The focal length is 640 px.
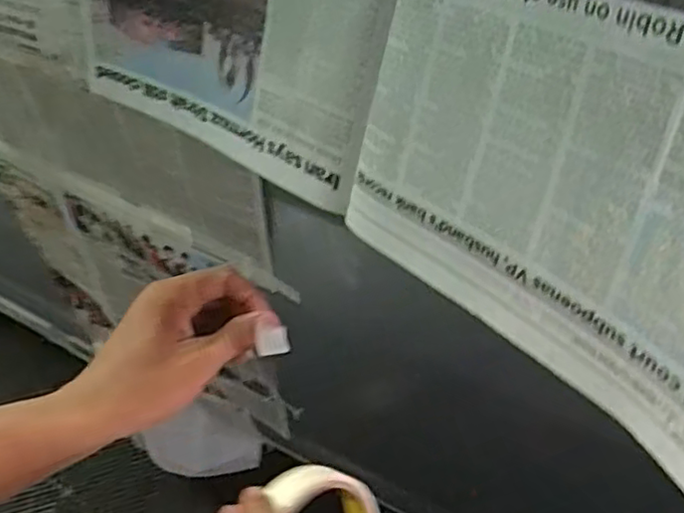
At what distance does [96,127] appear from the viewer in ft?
2.35

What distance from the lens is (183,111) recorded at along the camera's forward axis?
1.846 feet

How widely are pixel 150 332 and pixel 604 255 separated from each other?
10.89 inches

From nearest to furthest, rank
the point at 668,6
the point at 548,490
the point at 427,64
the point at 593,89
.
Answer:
1. the point at 668,6
2. the point at 593,89
3. the point at 427,64
4. the point at 548,490

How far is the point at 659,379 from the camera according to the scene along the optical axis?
0.928 ft

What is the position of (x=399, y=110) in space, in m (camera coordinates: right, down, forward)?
(0.035, -0.090, 0.396)

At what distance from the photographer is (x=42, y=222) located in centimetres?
96.6

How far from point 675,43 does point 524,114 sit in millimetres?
85

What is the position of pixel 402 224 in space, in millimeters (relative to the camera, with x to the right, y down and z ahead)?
(39, -21, 411)

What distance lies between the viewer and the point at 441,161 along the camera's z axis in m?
0.37

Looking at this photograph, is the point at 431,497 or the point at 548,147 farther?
the point at 431,497

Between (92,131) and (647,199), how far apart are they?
629mm

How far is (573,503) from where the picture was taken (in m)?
1.11

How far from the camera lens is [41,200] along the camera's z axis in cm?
91.7

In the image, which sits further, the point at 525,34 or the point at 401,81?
the point at 401,81

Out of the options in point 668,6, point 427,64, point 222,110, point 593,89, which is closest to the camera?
point 668,6

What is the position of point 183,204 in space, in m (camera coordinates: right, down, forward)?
(-0.184, -0.061, 0.744)

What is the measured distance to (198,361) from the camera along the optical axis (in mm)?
414

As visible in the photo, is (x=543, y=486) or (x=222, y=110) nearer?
(x=222, y=110)

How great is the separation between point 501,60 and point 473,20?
0.101ft

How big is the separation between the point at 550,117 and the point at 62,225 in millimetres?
815

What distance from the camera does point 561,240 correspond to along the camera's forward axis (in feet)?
1.05

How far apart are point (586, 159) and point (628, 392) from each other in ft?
0.36
